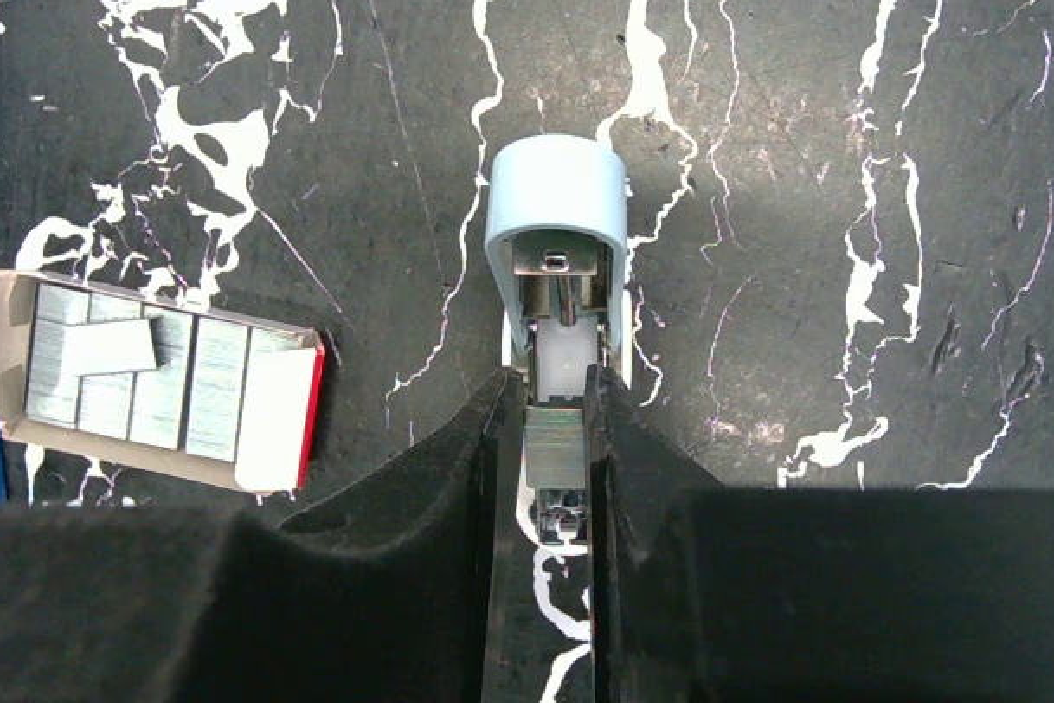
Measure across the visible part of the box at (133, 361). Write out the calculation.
Actual span ≈ 4.1 cm
Edge pixels: (112, 461), (147, 299)
Apparent span = √((147 − 112)² + (461 − 299)²) = 166 px
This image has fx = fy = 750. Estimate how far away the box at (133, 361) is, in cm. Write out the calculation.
Depth = focal length × actual span ÷ apparent span = 750 × 4.1 ÷ 166 = 18.5 cm
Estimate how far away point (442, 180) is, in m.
0.178
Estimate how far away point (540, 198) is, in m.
0.109
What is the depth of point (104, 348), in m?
0.173
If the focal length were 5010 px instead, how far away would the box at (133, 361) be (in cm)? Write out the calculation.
Depth = focal length × actual span ÷ apparent span = 5010 × 4.1 ÷ 166 = 123.7 cm
